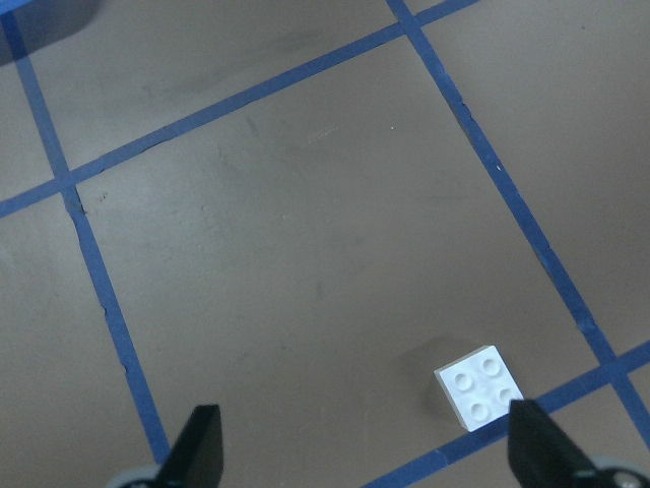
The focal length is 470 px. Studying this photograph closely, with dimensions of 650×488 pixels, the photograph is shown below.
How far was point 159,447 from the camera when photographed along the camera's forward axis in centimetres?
25.3

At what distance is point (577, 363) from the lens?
250 millimetres

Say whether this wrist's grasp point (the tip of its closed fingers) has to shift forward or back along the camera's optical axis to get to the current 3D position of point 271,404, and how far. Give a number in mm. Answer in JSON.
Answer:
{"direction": "forward", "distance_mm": 95}

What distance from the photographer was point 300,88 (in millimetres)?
295

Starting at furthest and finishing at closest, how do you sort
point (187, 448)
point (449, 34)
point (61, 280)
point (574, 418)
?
point (449, 34) > point (61, 280) > point (574, 418) > point (187, 448)

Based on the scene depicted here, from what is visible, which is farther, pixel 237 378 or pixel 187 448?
pixel 237 378

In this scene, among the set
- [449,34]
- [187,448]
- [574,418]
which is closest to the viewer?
[187,448]

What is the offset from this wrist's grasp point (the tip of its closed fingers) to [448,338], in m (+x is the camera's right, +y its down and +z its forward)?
(0.053, -0.007, 0.097)

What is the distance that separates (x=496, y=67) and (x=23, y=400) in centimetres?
33.9

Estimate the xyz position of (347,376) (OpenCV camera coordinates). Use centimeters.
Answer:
(0.9, 7.4, 25.5)

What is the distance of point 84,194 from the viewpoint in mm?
287

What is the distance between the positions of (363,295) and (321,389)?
0.06 meters

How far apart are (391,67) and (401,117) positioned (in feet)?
0.11

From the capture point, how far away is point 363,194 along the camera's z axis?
27.7 cm

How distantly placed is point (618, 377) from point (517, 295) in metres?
0.07

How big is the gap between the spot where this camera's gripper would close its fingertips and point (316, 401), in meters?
0.10

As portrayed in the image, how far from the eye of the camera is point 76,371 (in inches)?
10.40

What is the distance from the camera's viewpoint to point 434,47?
0.971 feet

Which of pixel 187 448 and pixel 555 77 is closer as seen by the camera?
pixel 187 448

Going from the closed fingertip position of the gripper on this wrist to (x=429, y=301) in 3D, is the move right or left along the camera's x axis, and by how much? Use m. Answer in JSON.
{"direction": "right", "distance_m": 0.044}

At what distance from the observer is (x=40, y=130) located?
0.981 ft

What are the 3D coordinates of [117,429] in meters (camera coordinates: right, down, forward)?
(-0.117, 0.103, 0.256)

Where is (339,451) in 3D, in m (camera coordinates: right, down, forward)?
(0.004, 0.111, 0.247)

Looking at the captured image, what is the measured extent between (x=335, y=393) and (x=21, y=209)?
0.724 feet

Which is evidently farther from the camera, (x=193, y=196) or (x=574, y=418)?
(x=193, y=196)

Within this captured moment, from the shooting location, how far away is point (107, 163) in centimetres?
29.1

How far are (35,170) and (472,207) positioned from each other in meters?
0.27
